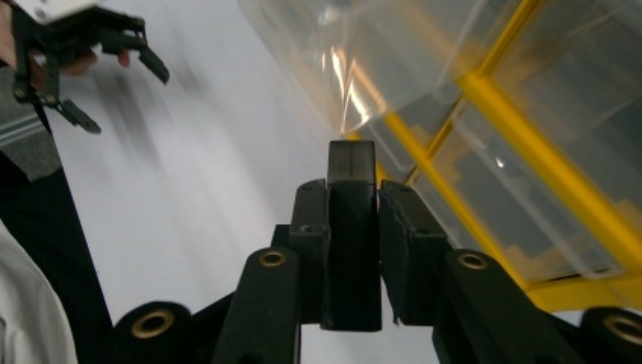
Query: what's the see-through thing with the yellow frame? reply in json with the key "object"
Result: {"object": "clear plastic container"}
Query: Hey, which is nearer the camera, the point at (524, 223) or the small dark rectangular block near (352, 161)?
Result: the small dark rectangular block near (352, 161)
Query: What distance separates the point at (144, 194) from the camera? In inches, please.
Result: ~15.2 inches
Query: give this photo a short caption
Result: gripper at work over a white table
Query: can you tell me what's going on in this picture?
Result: a black gripper is holding a dark rectangular piece over a white surface, with a clear and yellow plastic container on the right and another gripper near a hand at the top left.
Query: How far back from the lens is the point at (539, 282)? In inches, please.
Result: ~8.8 inches
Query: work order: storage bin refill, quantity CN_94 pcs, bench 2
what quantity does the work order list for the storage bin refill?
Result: CN_94 pcs
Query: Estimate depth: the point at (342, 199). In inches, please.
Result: ~3.5 inches
